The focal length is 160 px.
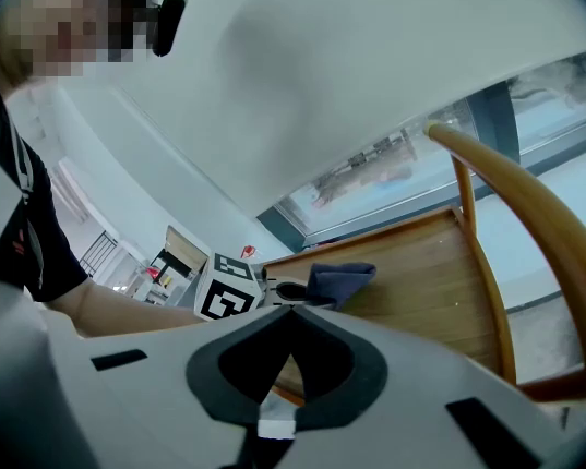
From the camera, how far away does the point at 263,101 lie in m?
0.344

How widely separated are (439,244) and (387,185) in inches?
21.57

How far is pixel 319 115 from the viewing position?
0.327 metres

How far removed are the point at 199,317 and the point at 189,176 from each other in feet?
2.036

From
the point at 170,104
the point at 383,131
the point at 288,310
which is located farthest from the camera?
the point at 170,104

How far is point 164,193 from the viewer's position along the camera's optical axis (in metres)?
0.519

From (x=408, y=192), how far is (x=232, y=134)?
680mm

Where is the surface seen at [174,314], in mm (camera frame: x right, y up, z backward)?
(-164, -112, -188)

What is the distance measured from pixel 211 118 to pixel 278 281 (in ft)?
1.732

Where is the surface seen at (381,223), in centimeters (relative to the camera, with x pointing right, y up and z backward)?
(34.8, 4.3, -59.9)

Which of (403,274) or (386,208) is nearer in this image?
(403,274)

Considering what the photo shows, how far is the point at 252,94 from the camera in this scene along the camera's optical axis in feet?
1.101

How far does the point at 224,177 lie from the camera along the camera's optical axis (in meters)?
0.596

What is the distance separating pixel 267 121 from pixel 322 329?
47.0 centimetres

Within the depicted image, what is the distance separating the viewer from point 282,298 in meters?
0.232

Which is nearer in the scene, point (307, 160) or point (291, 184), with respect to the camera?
point (307, 160)

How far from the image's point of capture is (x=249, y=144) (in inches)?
17.83

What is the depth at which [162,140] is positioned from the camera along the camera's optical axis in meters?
0.531

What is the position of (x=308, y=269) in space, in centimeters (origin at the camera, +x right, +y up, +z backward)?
(3.6, -8.4, -38.2)

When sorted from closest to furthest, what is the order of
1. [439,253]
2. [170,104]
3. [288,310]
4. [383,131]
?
[288,310], [439,253], [383,131], [170,104]

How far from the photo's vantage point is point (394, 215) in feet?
1.862

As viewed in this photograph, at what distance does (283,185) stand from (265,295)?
38.6cm

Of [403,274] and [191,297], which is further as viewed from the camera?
[191,297]
